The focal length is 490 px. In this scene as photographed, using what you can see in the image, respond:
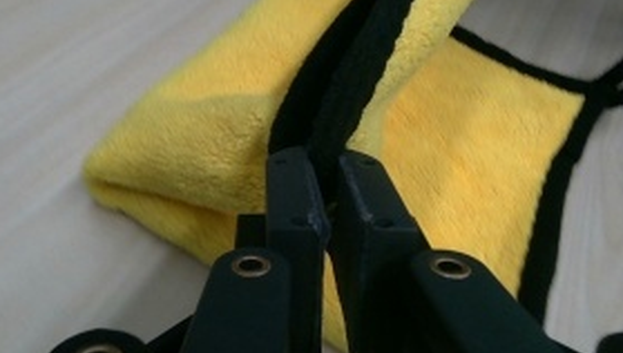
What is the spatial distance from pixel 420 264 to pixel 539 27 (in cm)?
27.6

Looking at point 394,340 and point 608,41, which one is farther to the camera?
point 608,41

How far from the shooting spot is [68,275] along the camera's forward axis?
0.156 m

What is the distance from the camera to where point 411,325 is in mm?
78

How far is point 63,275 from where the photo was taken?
156 millimetres

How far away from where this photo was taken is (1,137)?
0.174 metres

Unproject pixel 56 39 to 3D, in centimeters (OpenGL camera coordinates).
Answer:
(-11.3, 6.1, -20.4)

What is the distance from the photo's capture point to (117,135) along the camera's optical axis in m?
0.168

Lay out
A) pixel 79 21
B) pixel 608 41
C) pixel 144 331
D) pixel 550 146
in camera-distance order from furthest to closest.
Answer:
pixel 608 41 > pixel 550 146 > pixel 79 21 > pixel 144 331

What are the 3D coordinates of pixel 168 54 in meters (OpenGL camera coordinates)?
(-0.066, 0.056, -0.216)

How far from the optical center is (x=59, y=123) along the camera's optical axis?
0.184m

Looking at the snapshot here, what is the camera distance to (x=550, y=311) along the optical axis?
7.79 inches

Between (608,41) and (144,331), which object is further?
(608,41)

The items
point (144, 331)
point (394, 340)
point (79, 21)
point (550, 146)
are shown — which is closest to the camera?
point (394, 340)

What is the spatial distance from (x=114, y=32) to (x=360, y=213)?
0.180 meters

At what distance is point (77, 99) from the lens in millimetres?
191

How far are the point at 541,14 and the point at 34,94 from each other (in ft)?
0.956

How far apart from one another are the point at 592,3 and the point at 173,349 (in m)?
0.362

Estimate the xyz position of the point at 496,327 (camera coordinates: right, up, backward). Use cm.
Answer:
(2.3, -1.9, -6.3)

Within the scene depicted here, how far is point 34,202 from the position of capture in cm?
16.5

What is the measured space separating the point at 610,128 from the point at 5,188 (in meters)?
0.286

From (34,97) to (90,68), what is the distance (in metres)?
0.026

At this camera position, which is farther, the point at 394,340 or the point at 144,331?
the point at 144,331
